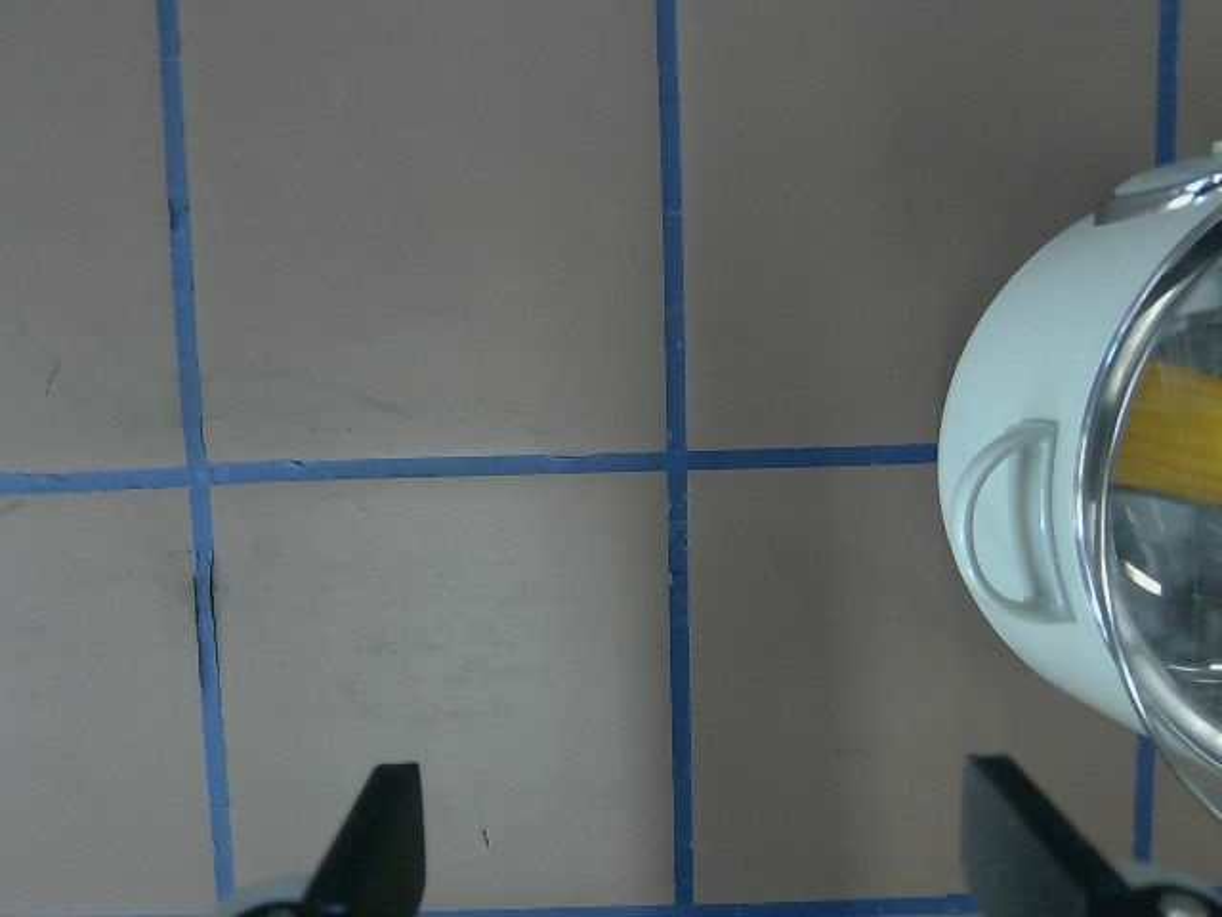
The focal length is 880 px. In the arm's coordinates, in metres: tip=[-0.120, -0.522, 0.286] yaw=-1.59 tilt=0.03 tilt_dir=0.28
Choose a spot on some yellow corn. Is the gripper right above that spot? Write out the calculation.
Yellow corn: pixel (1169, 457)
Spot straight below the gripper: (646, 533)
Gap right in the image ≈ 0.207 m
Gap up in the image ≈ 0.042 m
Image right, in the arm's axes = (cos(yaw), sin(yaw)) = (cos(-1.59), sin(-1.59)) = (-0.019, -1.000)
Image up, in the arm's axes = (-sin(yaw), cos(yaw)) = (1.000, -0.019)
Move = gap right × image right + gap up × image up = 0.207 × (-0.019, -1.000) + 0.042 × (1.000, -0.019) = (0.038, -0.208) m
Target = tip + move = (-0.120, -0.522) + (0.038, -0.208) = (-0.082, -0.730) m
Distance to move = √(0.038² + (-0.208)²) = 0.211 m
Lined up (within 0.02 m)? 0.211 ≥ 0.02, so no
